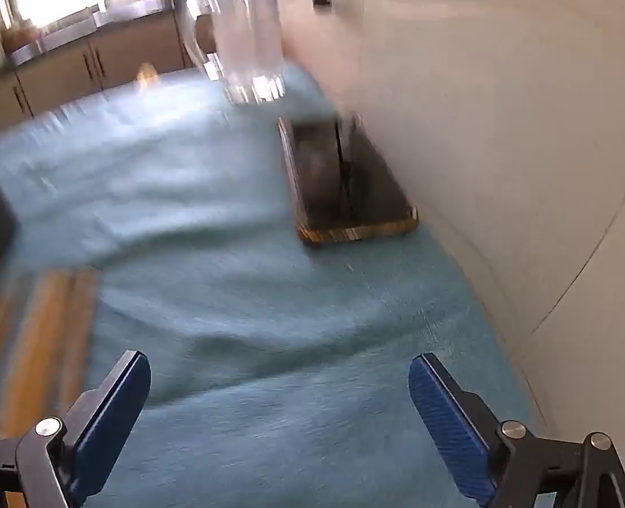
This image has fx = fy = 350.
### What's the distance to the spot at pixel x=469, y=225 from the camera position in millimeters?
352

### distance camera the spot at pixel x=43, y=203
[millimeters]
257

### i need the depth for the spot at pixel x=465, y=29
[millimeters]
258

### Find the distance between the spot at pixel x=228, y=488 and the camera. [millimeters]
119

